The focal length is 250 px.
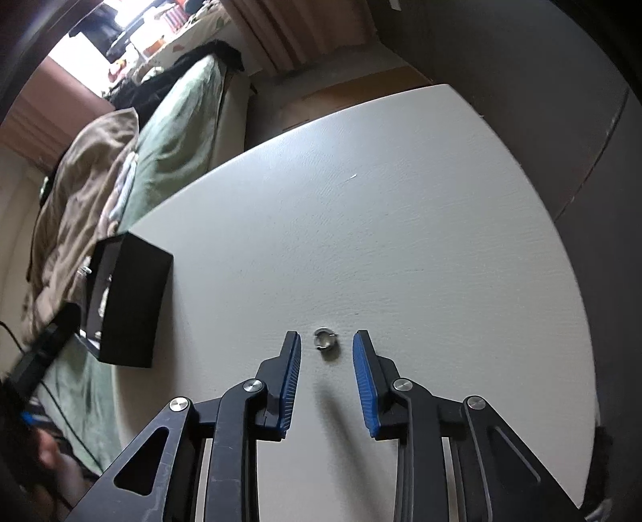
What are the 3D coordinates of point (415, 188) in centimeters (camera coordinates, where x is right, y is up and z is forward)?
(5.6, 5.4, 13.8)

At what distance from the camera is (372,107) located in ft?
0.565

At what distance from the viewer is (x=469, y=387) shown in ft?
0.317

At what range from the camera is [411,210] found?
135mm

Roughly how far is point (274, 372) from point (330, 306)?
0.060m

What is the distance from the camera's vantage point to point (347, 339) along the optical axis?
0.128 meters

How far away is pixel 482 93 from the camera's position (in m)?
0.450

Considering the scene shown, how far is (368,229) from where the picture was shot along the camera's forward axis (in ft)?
0.466

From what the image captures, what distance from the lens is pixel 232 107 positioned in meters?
0.749

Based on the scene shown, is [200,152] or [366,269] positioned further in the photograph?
[200,152]

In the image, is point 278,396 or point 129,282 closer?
point 278,396

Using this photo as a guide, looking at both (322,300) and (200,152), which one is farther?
(200,152)

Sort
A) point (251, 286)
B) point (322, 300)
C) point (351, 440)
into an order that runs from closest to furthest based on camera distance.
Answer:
1. point (351, 440)
2. point (322, 300)
3. point (251, 286)

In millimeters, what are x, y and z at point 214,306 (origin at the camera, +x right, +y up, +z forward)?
(-80, -22, 168)

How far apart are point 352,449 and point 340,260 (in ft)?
0.352

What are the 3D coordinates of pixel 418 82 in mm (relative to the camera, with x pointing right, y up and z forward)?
(394, 807, 740)

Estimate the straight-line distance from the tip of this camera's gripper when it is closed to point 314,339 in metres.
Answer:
0.008

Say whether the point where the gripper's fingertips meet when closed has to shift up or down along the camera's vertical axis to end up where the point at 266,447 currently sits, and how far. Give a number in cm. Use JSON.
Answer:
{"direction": "down", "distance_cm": 6.9}

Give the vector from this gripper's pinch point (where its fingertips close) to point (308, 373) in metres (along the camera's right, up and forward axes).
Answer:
(-0.010, -0.018, 0.000)

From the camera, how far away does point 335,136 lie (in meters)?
0.176

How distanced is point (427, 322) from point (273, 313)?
0.295ft

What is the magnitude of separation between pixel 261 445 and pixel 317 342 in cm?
7.8

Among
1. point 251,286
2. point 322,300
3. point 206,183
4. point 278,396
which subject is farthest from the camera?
point 206,183

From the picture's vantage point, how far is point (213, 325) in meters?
0.163

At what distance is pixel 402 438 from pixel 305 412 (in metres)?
0.074

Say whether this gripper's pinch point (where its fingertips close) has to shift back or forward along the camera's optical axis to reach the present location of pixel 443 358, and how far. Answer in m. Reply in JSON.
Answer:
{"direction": "back", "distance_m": 0.023}

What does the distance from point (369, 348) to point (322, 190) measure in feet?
0.364
